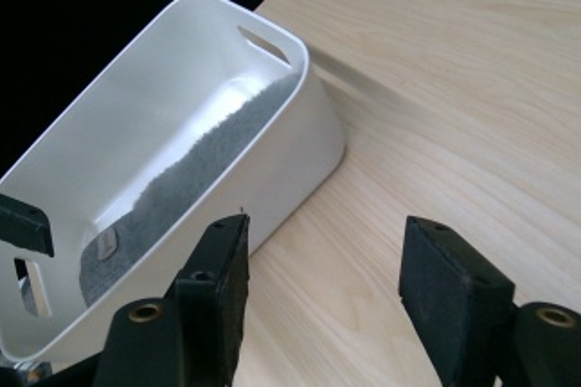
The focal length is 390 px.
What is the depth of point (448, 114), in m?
0.287
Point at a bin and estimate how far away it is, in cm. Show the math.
Pixel: (283, 135)
Opposite edges: (0, 339), (299, 40)
Span in the image = sqrt((299 - 0)^2 + (339 - 40)^2) = 423 px
Physical span: about 26.7 cm
Distance from the camera = focal length * physical span / span in the image = 390 * 26.7 / 423 = 24.6 cm
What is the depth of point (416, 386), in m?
0.223
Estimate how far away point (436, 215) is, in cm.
26.0
